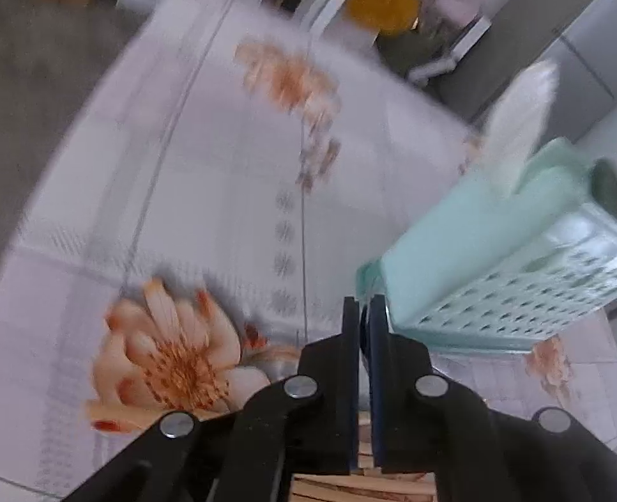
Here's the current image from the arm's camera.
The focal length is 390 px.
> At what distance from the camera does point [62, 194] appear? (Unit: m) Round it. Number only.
0.17
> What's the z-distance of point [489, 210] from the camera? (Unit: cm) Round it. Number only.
16
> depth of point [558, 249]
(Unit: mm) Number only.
154
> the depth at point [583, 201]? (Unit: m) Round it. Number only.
0.13
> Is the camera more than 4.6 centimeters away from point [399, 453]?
Yes.
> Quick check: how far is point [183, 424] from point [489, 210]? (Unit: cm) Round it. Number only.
15
